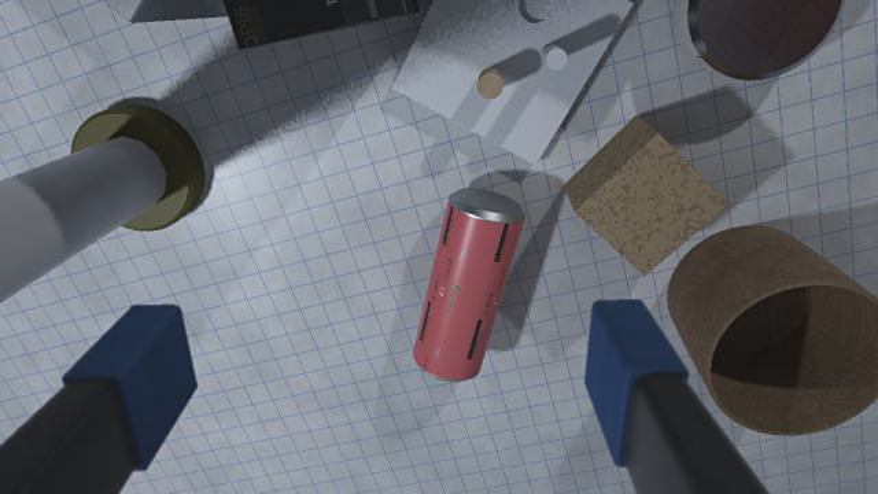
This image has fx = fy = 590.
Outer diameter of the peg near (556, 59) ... 12 mm
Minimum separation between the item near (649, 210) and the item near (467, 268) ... 31 mm
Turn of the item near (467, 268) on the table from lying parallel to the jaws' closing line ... 77°
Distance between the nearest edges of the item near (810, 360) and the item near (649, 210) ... 36 mm
